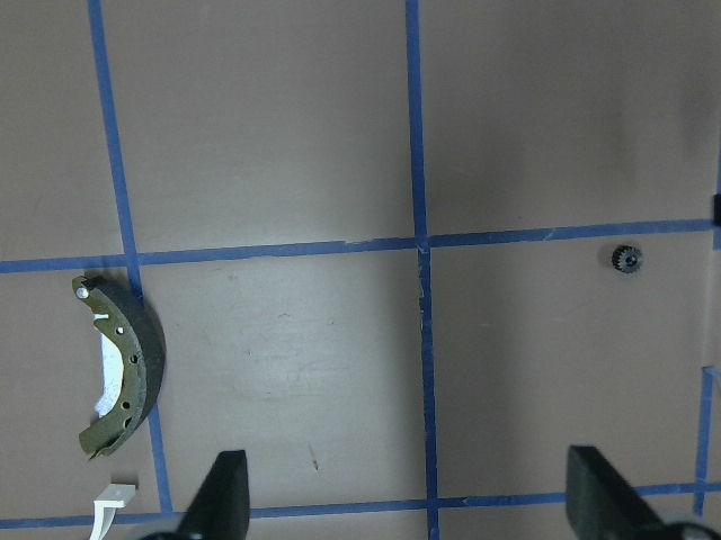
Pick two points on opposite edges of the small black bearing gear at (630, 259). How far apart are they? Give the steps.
Real span ≈ 2.4 cm
Edge pixels: (612, 259), (642, 259)
Apparent span = 642 - 612 = 30 px
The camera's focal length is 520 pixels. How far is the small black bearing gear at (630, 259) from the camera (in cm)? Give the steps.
Distance = focal length * real span / apparent span = 520 * 2.4 / 30 = 41.6 cm
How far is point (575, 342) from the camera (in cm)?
44.4
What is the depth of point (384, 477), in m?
0.470
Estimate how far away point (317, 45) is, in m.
0.398
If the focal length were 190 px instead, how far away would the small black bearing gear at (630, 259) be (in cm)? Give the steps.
Distance = focal length * real span / apparent span = 190 * 2.4 / 30 = 15.2 cm
